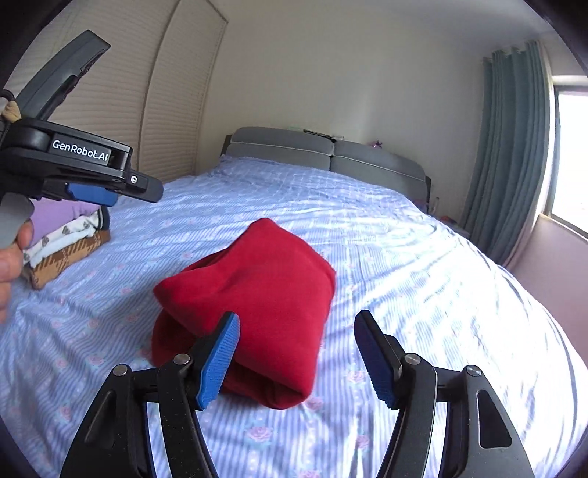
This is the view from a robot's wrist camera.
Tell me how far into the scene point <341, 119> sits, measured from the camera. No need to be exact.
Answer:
The camera is 188 centimetres from point <341, 119>.
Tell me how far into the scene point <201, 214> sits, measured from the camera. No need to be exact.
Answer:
The camera is 65 centimetres from point <201, 214>.
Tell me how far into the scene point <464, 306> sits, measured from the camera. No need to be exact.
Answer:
The camera is 44 centimetres from point <464, 306>.
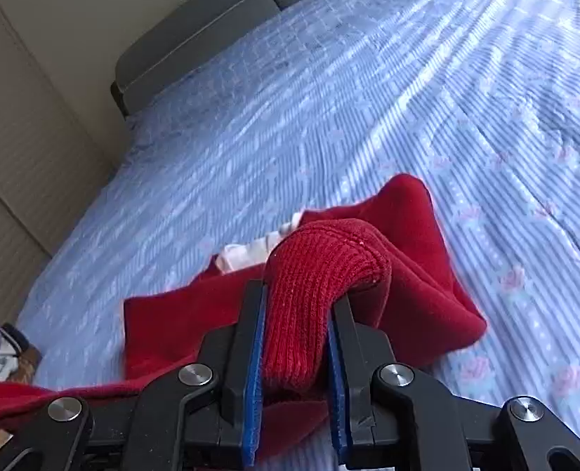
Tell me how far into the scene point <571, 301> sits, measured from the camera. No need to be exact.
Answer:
The camera is 24 centimetres from point <571, 301>.
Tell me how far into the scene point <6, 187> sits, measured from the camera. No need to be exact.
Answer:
The camera is 166 centimetres from point <6, 187>.
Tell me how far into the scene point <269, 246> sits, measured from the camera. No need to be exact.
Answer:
The camera is 47 centimetres from point <269, 246>.
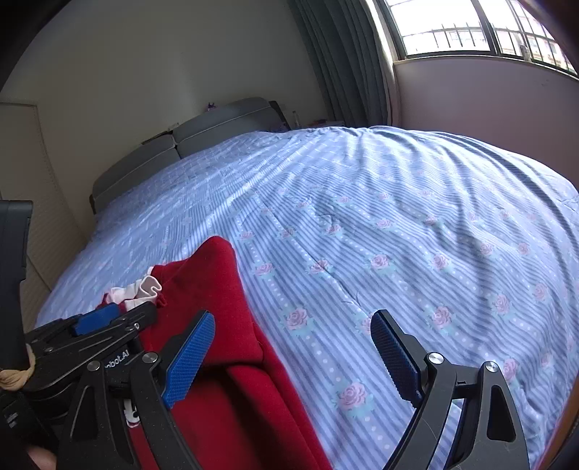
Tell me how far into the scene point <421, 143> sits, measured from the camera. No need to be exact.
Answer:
The camera is 45 centimetres from point <421, 143>.
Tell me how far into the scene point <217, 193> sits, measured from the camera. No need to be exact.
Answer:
The camera is 54 centimetres from point <217, 193>.
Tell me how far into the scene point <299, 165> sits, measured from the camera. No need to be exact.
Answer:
The camera is 53 centimetres from point <299, 165>.
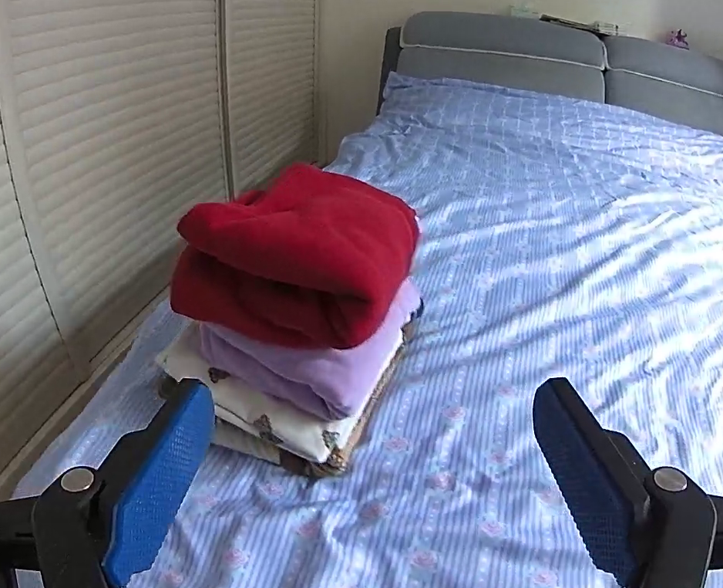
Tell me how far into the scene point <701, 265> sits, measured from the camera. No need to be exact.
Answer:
The camera is 70 centimetres from point <701, 265>.
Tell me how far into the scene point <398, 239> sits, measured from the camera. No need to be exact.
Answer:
The camera is 42 centimetres from point <398, 239>.
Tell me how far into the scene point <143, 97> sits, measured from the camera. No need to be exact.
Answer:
The camera is 113 centimetres from point <143, 97>.
